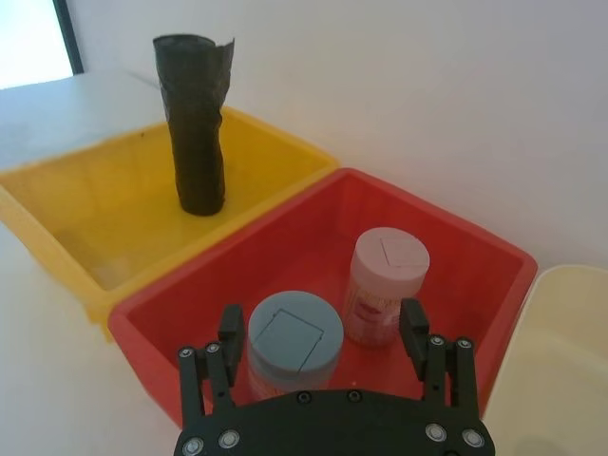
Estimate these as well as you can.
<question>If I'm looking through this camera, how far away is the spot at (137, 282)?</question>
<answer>Approximately 22.6 centimeters.</answer>
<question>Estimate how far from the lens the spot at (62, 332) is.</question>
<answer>The camera is 27.2 centimeters from the spot at (62, 332).</answer>
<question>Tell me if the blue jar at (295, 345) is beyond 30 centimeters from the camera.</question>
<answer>no</answer>
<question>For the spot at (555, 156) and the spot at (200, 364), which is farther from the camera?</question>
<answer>The spot at (555, 156).</answer>
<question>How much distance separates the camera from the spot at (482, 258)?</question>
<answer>Its depth is about 29.5 centimeters.</answer>
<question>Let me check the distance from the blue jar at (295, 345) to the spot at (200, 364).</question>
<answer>Somewhere around 5.8 centimeters.</answer>
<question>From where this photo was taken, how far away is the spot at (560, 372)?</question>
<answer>Roughly 28.7 centimeters from the viewpoint.</answer>
